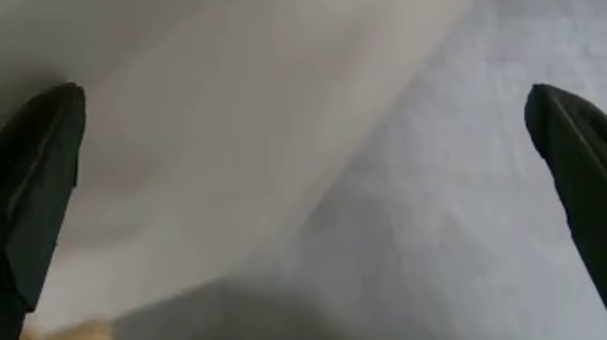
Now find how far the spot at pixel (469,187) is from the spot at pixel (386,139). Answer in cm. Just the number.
11.3
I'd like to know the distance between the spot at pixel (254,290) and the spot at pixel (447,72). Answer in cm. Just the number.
36.1
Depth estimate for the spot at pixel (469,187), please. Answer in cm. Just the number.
71.0
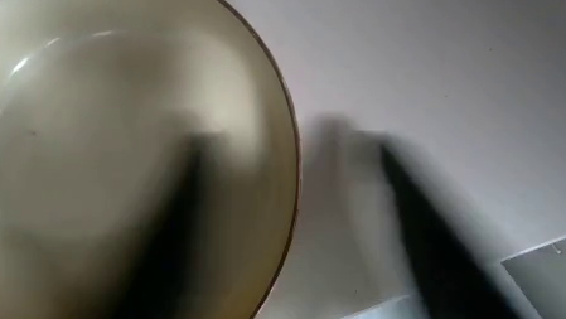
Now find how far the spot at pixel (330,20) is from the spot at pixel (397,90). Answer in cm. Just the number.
4.0
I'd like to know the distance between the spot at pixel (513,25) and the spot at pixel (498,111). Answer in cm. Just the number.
3.4
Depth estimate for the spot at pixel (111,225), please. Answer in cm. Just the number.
15.5
